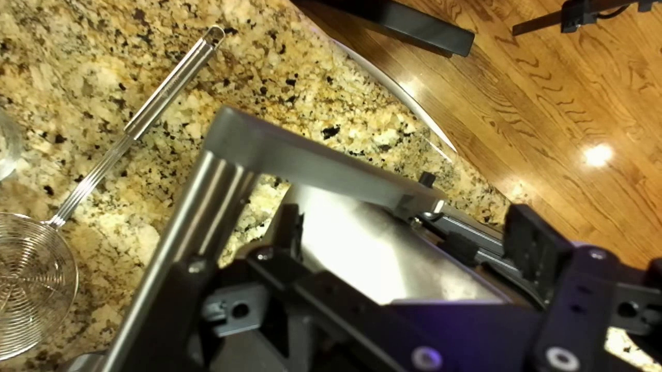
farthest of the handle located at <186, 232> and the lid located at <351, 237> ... the lid
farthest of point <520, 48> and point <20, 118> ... point <520, 48>
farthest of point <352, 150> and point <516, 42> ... point <516, 42>
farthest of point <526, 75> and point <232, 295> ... point <526, 75>
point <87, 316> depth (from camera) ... 417 millimeters
